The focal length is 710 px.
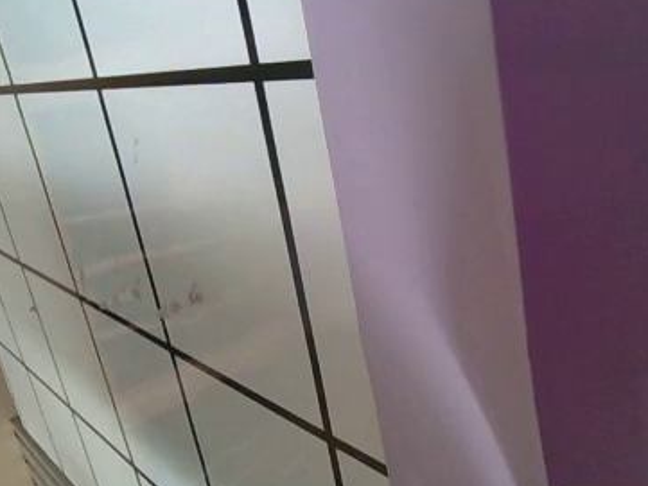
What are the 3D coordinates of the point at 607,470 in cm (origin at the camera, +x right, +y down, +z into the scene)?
(4.3, 3.5, 10.4)

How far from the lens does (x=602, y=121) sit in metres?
0.088

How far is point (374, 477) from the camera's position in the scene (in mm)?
184

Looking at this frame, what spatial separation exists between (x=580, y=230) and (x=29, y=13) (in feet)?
0.805

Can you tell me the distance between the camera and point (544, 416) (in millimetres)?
110

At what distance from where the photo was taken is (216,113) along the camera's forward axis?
187mm

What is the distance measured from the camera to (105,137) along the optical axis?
25.5 cm

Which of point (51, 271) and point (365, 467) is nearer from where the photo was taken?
point (365, 467)

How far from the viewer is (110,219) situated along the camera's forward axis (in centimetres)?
28.1

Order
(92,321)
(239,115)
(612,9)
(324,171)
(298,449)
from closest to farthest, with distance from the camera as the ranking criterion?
(612,9)
(324,171)
(239,115)
(298,449)
(92,321)

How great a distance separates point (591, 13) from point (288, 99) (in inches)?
3.36

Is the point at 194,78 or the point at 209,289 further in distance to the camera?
the point at 209,289

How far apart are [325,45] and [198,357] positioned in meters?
0.153

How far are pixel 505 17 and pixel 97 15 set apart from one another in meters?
0.166

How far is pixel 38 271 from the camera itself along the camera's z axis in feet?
1.332

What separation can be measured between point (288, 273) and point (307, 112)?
4.7 centimetres

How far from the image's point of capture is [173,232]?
0.771 feet

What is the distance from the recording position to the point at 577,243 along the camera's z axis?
96mm

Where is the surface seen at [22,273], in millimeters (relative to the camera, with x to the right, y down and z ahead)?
(-182, 19, 440)

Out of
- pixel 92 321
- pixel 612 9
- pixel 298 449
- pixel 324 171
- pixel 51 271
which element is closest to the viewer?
pixel 612 9

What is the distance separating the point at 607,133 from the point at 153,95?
155 mm

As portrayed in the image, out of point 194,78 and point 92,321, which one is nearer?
point 194,78

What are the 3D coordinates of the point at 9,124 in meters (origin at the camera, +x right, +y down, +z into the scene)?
(-0.148, -0.056, 0.347)
